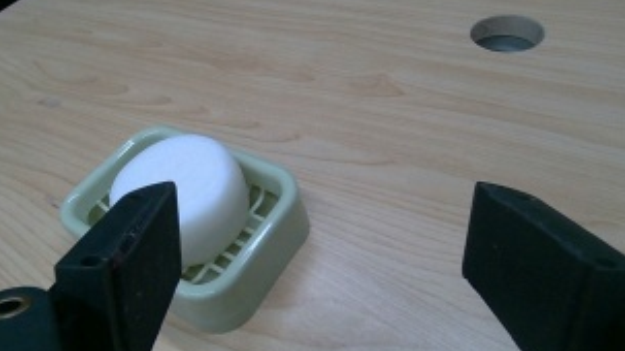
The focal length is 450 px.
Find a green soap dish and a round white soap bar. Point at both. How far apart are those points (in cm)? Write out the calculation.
Green soap dish: at (223, 285), depth: about 19.6 cm
Round white soap bar: at (188, 160), depth: about 22.1 cm
Offset across the image: about 6.1 cm
Depth offset = 22.1 - 19.6 = 2.5 cm
Total distance = sqrt(offset across the image^2 + depth offset^2) = sqrt(6.1^2 + 2.5^2) = 6.6 cm
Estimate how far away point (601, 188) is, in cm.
22.9
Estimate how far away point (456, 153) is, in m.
0.262
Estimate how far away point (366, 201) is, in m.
0.252
